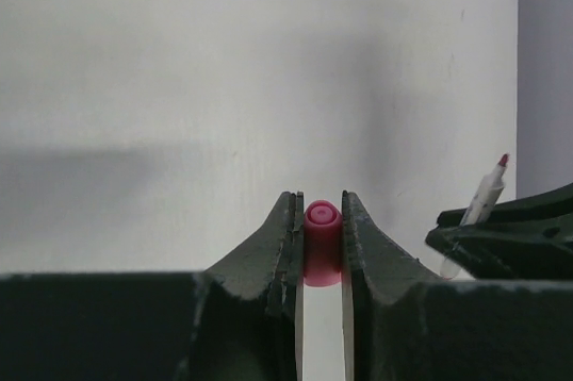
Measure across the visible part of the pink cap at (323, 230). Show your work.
True size ≈ 2.5 cm
Endpoints: (323, 200), (323, 286)
Size in pixels = 286 − 200 = 86 px
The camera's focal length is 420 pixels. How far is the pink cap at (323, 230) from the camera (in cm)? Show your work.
Distance from the camera = focal length × true size ÷ size in pixels = 420 × 2.5 ÷ 86 = 12.2 cm
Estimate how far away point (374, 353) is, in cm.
5.4
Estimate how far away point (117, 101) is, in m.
0.168
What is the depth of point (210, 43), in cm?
19.7
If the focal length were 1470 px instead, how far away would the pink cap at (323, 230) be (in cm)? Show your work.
Distance from the camera = focal length × true size ÷ size in pixels = 1470 × 2.5 ÷ 86 = 42.7 cm
